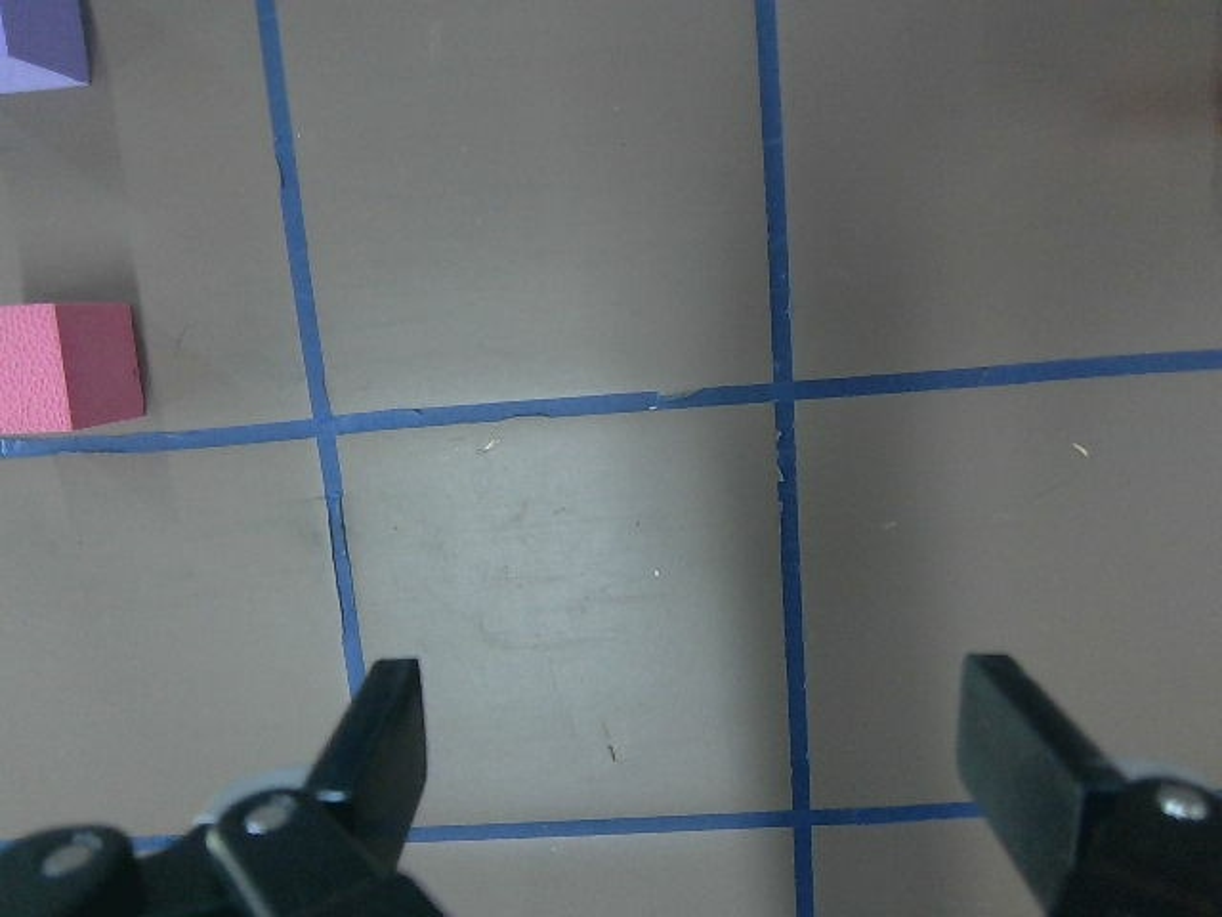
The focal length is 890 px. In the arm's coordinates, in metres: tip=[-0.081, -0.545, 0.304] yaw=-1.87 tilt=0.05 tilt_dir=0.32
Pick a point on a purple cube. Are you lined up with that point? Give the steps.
Purple cube: pixel (44, 56)
Spot straight below the gripper: (682, 434)
Error right in the picture: about -0.294 m
Error up in the picture: about 0.187 m
Picture right, in the arm's axes = (cos(yaw), sin(yaw)) = (cos(-1.87), sin(-1.87)) = (-0.295, -0.956)
Picture up, in the arm's axes = (-sin(yaw), cos(yaw)) = (0.956, -0.295)
Move = error right * picture right + error up * picture up = -0.294 * (-0.295, -0.956) + 0.187 * (0.956, -0.295) = (0.266, 0.226) m
Goal = tip + move = (-0.081, -0.545) + (0.266, 0.226) = (0.185, -0.319) m
Length of the move = sqrt(0.266^2 + 0.226^2) = 0.349 m
Lined up (within 0.02 m)? 0.349 >= 0.02, so no
